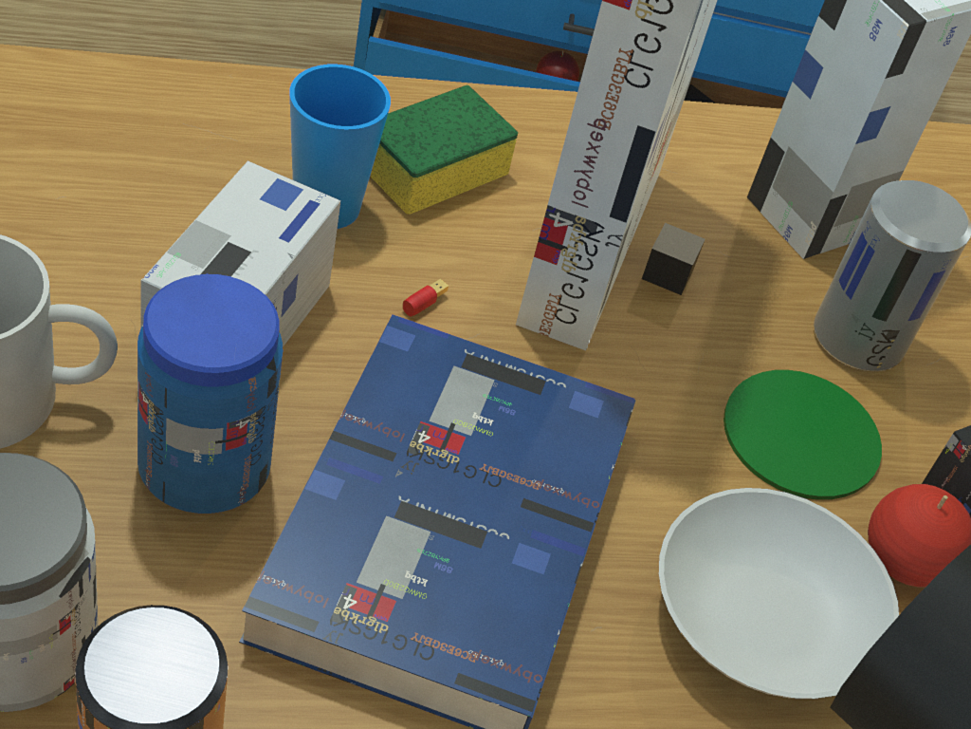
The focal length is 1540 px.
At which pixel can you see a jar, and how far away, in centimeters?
(208, 392), 79.9 centimeters

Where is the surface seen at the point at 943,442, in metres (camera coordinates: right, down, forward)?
(0.302, 0.052, 1.015)

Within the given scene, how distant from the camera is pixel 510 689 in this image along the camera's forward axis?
0.80m

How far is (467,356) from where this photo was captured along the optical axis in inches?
37.46

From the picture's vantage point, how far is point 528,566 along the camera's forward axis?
855mm

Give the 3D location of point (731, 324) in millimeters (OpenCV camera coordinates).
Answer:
(169, -28, 1056)

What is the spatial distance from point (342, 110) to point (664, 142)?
21.8 centimetres

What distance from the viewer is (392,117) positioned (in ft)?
3.54

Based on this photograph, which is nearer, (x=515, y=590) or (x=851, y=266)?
(x=515, y=590)

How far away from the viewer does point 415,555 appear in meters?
0.85

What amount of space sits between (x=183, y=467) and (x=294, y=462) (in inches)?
3.51

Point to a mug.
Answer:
(34, 344)

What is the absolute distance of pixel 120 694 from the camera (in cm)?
66.4

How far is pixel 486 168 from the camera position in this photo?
109.4 cm

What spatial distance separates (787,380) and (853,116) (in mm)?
181

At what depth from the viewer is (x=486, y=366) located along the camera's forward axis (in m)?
0.95

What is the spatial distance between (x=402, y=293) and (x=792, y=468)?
27.8cm

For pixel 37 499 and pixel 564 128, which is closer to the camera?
pixel 37 499

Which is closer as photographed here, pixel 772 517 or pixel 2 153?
pixel 772 517
